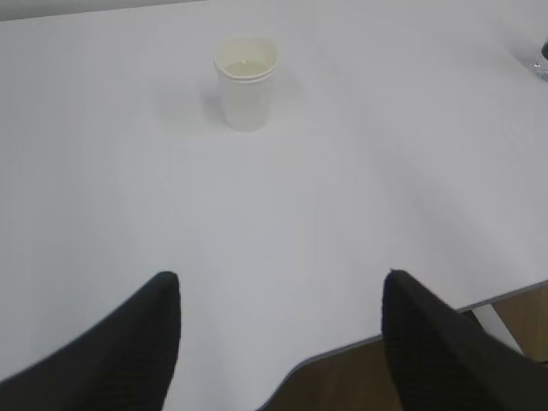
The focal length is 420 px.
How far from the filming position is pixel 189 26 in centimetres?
63.1

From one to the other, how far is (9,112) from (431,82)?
532 millimetres

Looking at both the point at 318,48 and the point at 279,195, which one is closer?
the point at 279,195

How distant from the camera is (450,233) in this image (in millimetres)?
424

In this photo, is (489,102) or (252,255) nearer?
(252,255)

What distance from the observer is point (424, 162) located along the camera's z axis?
0.483 meters

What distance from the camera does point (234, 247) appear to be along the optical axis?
1.322 feet

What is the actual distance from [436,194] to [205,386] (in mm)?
298

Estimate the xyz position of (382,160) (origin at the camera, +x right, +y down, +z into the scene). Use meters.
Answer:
(0.124, -0.035, 0.482)

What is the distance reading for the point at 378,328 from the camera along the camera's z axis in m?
0.360

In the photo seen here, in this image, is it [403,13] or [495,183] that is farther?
[403,13]

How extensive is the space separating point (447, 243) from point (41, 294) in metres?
0.376

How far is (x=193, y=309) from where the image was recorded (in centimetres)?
36.4

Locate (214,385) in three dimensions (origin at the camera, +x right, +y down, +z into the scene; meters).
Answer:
(-0.046, 0.150, 0.327)

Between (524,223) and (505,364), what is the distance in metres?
0.421

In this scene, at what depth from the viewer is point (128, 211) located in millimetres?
423

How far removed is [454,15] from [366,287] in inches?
20.29

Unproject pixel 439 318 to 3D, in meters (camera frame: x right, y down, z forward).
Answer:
(0.035, 0.027, 0.090)

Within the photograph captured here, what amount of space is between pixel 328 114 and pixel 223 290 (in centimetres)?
26.4

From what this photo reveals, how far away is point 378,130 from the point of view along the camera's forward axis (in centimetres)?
51.2

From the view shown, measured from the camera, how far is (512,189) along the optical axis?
0.463 metres
